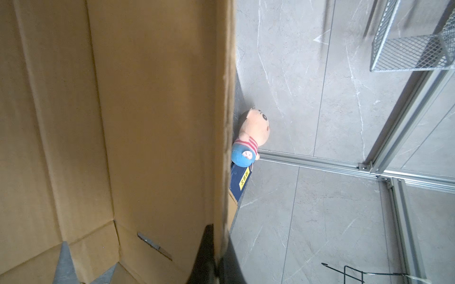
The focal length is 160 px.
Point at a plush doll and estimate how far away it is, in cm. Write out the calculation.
Pixel: (255, 129)
Opposite edges: (239, 166), (263, 113)
Span in pixels = sqrt((263 - 239)^2 + (166 - 113)^2) = 58 px
Real span: about 15.8 cm
Depth = focal length * real span / span in pixels = 160 * 15.8 / 58 = 43.6 cm
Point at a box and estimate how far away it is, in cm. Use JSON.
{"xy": [78, 189], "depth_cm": 16.7}
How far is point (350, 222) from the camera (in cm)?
52.1
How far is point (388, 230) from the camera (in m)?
0.481
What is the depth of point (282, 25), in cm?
37.2
